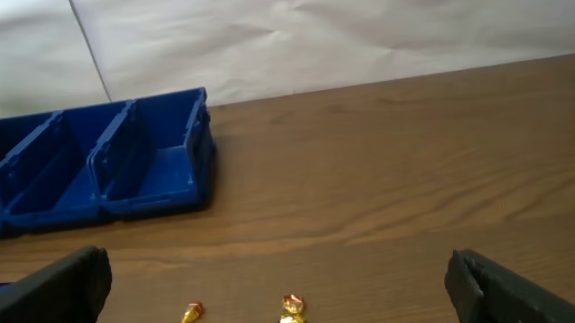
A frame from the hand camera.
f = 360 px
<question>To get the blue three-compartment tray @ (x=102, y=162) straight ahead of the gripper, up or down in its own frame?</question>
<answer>Down</answer>
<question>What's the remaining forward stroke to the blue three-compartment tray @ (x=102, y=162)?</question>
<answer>235 mm</answer>
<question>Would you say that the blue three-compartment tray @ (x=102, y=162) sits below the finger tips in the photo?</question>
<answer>No</answer>
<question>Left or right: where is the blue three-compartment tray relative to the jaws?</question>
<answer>Left</answer>
